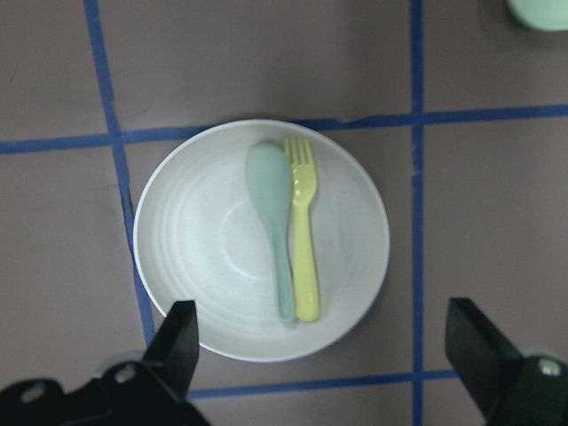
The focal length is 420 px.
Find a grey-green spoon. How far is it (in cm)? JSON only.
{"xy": [267, 169], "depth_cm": 32.1}
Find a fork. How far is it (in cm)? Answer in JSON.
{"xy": [296, 146], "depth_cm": 31.7}
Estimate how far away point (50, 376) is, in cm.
37.6
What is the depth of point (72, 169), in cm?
33.1
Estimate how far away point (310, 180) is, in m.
0.326
